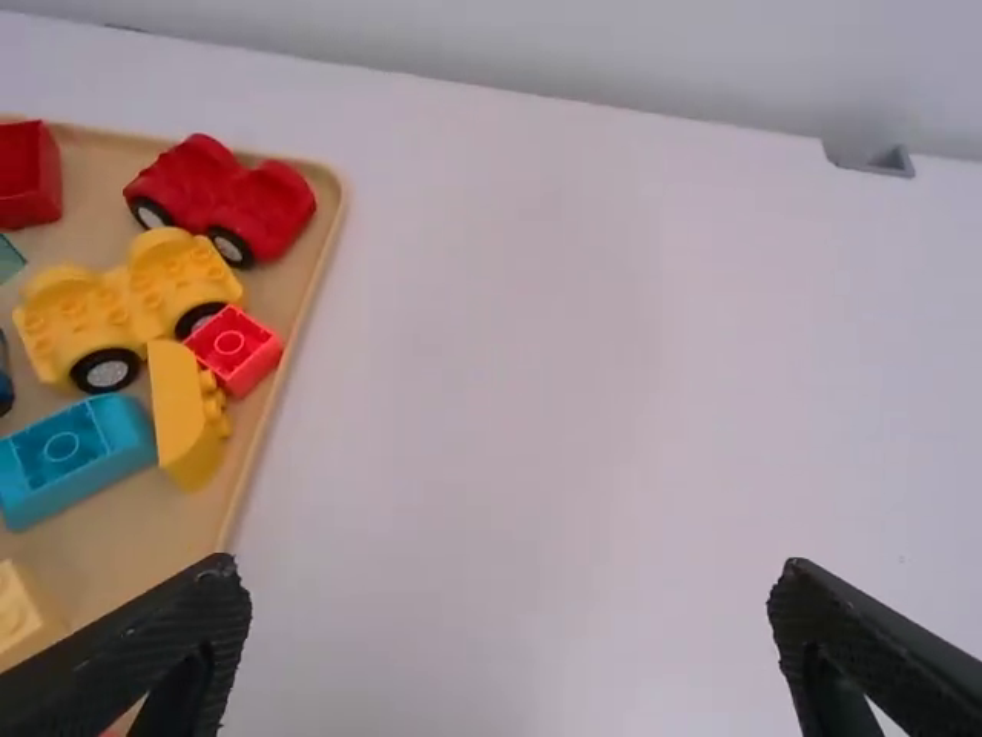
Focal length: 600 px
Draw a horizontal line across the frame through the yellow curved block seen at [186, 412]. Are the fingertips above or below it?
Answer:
Below
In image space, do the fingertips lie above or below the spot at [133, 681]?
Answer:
Above
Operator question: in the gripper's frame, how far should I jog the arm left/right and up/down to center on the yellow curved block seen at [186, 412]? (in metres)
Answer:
Left by 0.135 m; down by 0.053 m
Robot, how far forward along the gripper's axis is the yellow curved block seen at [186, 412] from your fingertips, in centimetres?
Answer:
14.9 cm
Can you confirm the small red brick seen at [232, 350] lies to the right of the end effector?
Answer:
No
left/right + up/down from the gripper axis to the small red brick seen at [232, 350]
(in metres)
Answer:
Left by 0.132 m; down by 0.044 m
